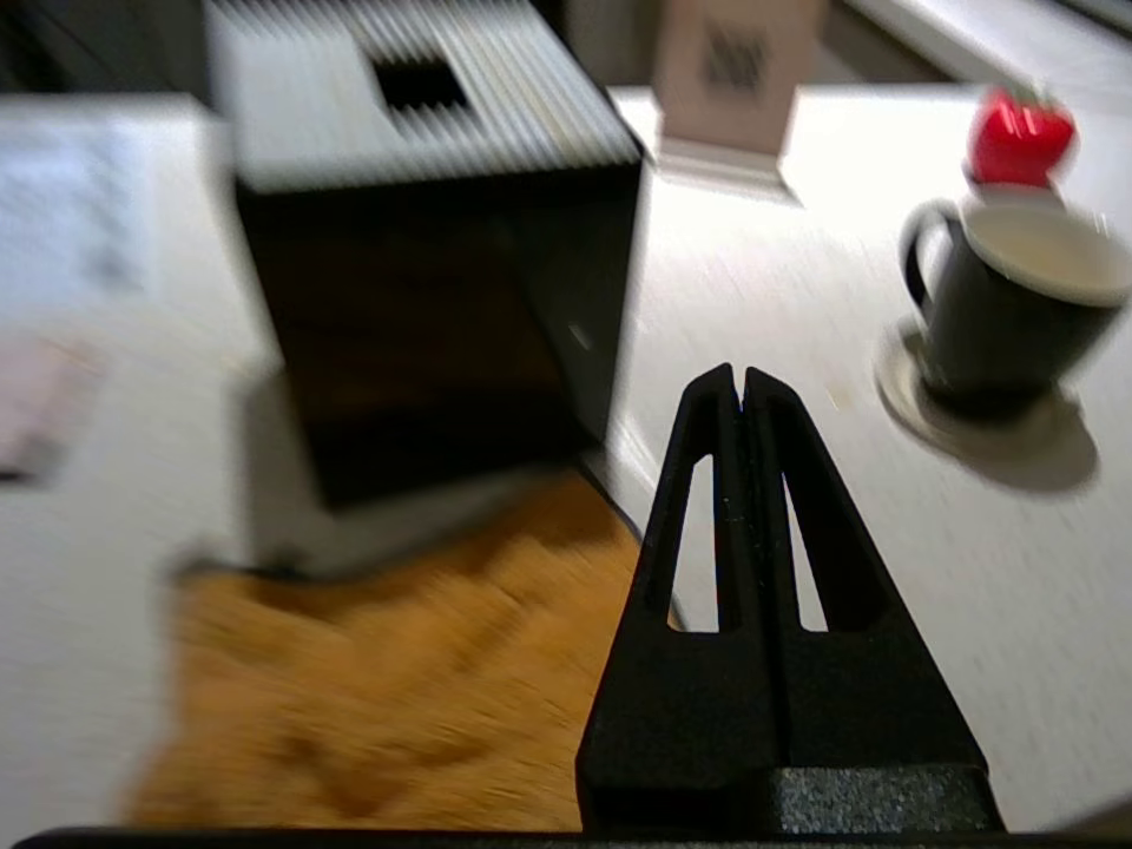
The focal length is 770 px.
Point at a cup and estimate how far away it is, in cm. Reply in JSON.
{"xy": [1026, 298], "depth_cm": 35.2}
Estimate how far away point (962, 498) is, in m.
0.38
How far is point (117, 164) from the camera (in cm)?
49.0
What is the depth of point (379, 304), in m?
0.25
